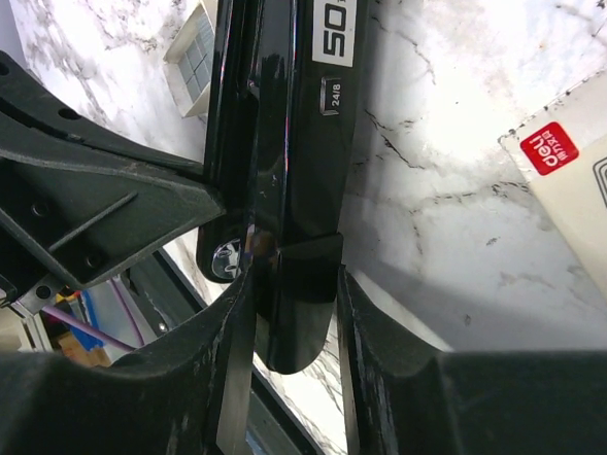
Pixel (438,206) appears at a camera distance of 122mm.
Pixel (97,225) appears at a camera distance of 173mm.
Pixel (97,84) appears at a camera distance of 354mm.
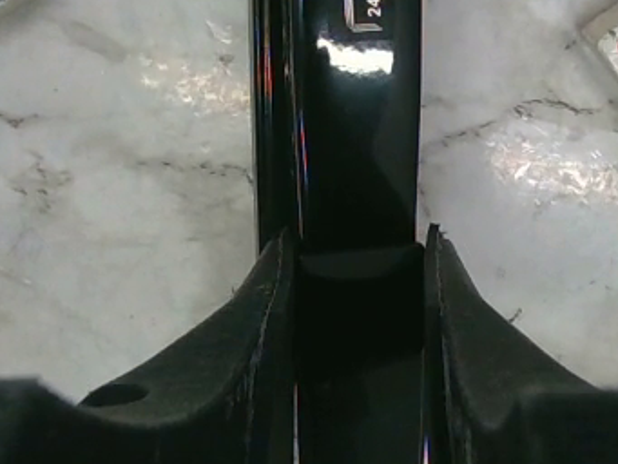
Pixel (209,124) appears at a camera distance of 176mm.
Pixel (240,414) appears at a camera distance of 79mm.
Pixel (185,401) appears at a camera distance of 75mm.
